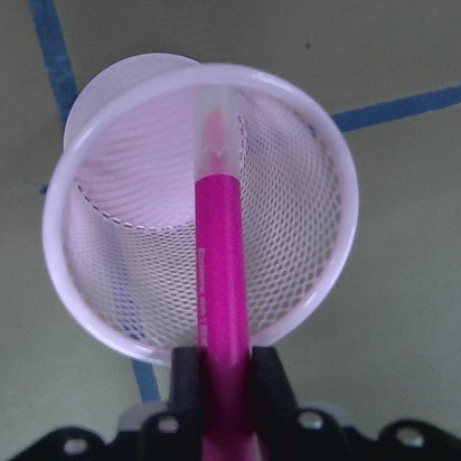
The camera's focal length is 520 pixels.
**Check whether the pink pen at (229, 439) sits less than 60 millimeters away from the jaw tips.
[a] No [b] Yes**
b

